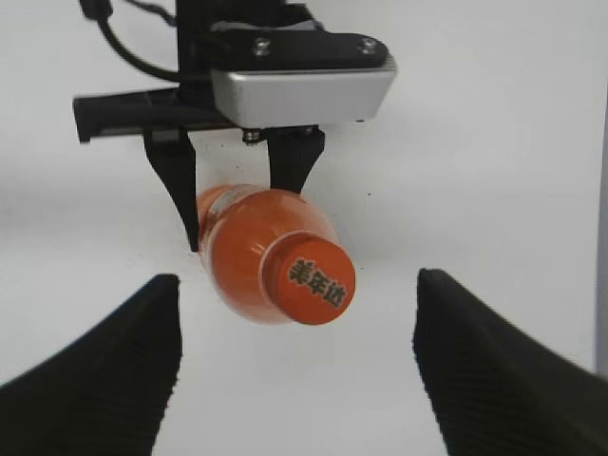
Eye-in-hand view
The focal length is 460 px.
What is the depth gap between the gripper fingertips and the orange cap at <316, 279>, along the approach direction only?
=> Along the tool axis, the orange cap at <316, 279> sits beyond the tool tip by 0.031 m.
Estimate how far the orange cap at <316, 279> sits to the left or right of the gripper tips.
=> The lateral shift required before the jaws line up with the orange cap at <316, 279> is 0.006 m to the right.
